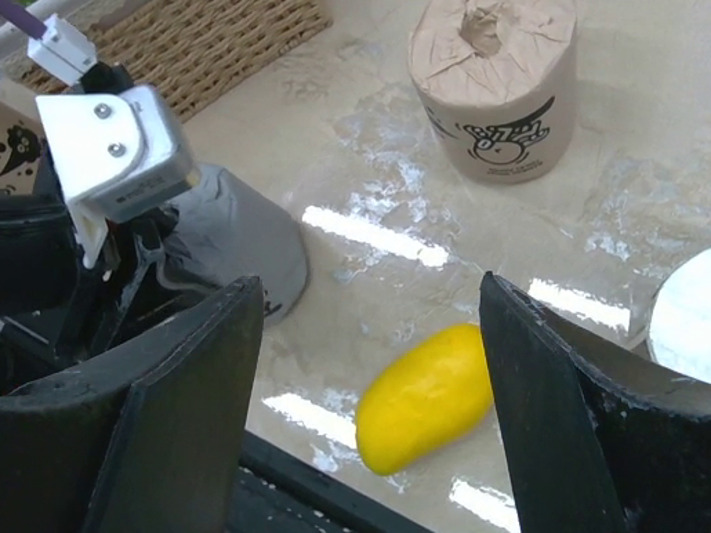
(1) Which is safer from a crop that removes the bottom part of the photo, the yellow mango or the tan paper towel roll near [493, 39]?
a. the yellow mango
b. the tan paper towel roll
Solution: b. the tan paper towel roll
(2) Moving sideways at a steady speed, the tan paper towel roll would exit the picture slowest by heading which way, right or left?
a. right
b. left
Solution: b. left
(3) Which side of the image centre has room free of the tan paper towel roll, right or left?
a. right
b. left
Solution: b. left
(4) If y counts upward from the bottom of the image, does max(y of the yellow mango, y of the tan paper towel roll) equal the y of the yellow mango?
a. no
b. yes
Solution: a. no
